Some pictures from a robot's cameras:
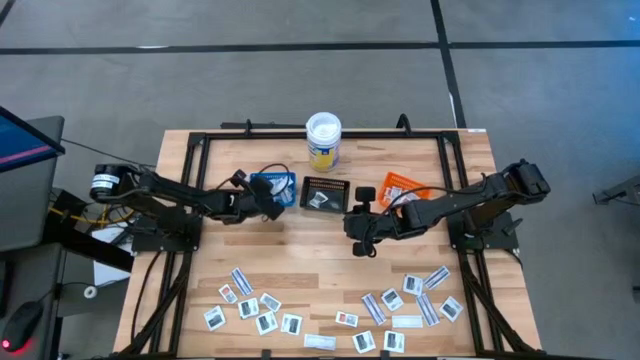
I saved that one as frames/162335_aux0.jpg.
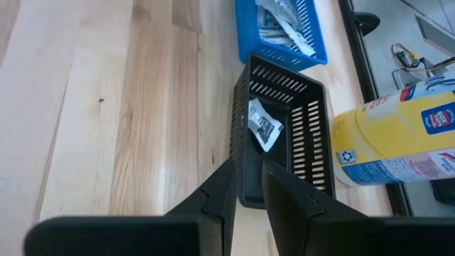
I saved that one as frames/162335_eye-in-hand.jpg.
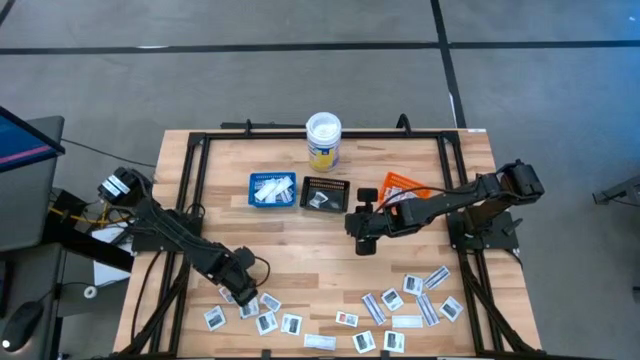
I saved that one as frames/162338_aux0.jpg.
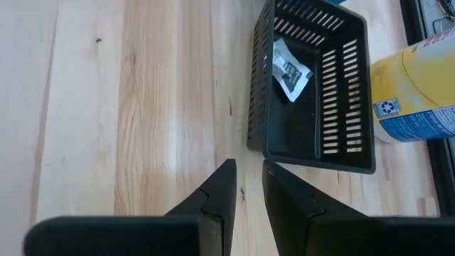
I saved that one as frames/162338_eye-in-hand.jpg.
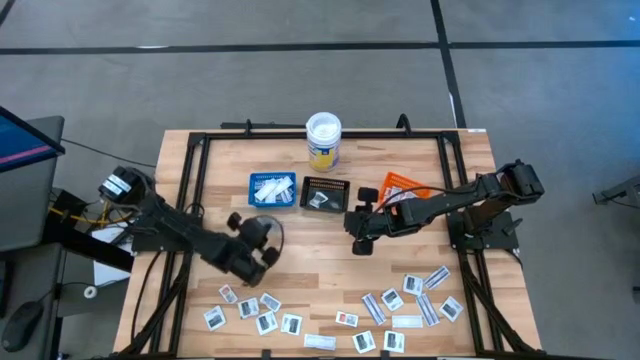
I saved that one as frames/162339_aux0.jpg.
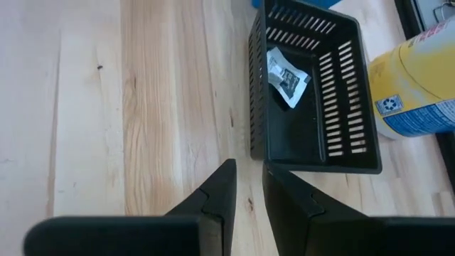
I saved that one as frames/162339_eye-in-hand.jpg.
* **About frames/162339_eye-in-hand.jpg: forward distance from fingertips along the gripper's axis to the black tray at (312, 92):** 6.2 inches.
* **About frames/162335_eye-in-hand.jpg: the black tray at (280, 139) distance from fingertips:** 7.6 inches.
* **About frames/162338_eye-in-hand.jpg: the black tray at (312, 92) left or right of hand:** Right.
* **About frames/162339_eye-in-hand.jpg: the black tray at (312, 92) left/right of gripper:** Right.
